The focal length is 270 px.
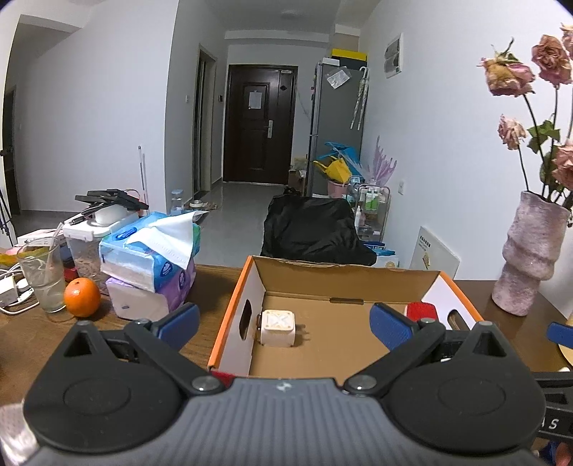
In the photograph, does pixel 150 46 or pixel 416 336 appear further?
pixel 150 46

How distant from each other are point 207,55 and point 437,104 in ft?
10.073

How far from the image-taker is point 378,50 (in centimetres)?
201.4

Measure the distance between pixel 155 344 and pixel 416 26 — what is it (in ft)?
6.699

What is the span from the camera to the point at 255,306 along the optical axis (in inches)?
14.47

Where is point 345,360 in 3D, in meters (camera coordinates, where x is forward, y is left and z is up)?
(0.311, -0.076, -0.154)

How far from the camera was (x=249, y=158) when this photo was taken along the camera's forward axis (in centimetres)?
440.3

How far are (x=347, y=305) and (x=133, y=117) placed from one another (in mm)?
2652

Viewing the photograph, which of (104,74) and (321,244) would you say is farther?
(104,74)

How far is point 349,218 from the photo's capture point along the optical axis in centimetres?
144.9

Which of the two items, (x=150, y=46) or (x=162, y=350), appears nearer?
(x=162, y=350)

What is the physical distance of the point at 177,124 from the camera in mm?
2467

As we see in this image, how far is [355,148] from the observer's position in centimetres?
270.3

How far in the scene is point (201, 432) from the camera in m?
0.042

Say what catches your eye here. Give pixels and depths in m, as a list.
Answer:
- charger [277,327]: 0.316 m
- box [229,322]: 0.265 m

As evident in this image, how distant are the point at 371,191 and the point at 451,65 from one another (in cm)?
99.9

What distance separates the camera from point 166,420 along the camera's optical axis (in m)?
0.043

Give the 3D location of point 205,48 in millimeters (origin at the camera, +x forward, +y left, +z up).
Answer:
(2720, 1036, 2466)
